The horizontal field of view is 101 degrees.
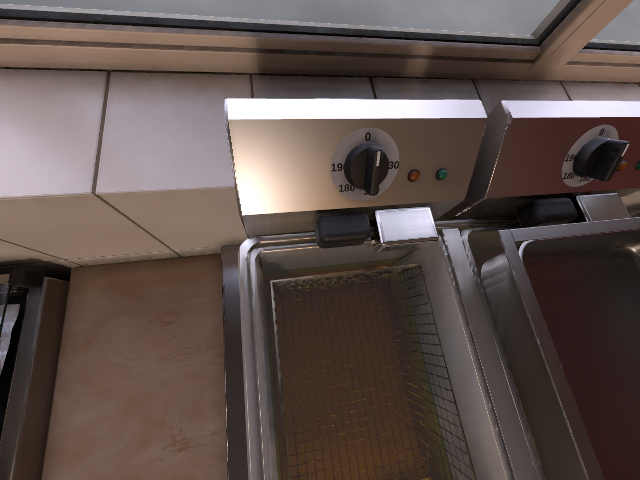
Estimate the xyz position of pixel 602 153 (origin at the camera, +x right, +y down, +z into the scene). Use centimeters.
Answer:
(29.3, -9.0, 27.2)

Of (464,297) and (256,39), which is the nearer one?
(464,297)

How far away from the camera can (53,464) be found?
45.4 centimetres

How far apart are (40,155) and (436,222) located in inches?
19.63

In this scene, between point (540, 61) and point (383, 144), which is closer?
point (383, 144)

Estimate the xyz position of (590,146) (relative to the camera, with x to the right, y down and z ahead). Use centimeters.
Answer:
(28.1, -9.7, 27.2)

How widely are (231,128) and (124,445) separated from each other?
0.604 metres

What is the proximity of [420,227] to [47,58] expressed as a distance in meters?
0.532

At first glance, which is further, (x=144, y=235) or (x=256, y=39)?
(x=144, y=235)

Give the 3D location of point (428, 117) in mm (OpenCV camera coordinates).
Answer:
(96, -109, 233)

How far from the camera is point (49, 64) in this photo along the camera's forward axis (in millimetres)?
362

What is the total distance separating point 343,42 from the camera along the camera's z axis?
15.59 inches

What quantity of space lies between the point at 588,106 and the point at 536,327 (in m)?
0.234

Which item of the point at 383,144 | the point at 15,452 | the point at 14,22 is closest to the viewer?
the point at 383,144

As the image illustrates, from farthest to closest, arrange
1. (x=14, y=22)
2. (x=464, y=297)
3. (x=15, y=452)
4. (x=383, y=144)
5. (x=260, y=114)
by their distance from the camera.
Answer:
1. (x=15, y=452)
2. (x=14, y=22)
3. (x=464, y=297)
4. (x=383, y=144)
5. (x=260, y=114)

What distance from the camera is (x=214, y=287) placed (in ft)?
1.913

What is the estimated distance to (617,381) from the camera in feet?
0.951

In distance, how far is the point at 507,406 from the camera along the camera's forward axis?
10.62 inches

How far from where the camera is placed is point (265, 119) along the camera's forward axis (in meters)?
0.207

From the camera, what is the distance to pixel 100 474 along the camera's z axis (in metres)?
0.459

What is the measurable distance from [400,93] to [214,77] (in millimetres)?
303

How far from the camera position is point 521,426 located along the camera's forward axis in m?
0.268

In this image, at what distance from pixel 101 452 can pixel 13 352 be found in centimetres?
23.9
